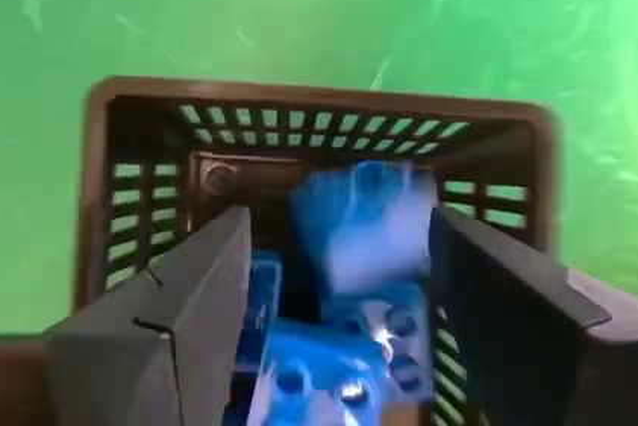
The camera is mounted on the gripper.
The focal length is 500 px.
**vertical gripper-frame offset to the blue block located at (320, 387)?**
3.7 cm down

**Gripper-frame vertical error to the black basket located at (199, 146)?**
0.4 cm up

**left or right to line up w/ the black basket?**
left

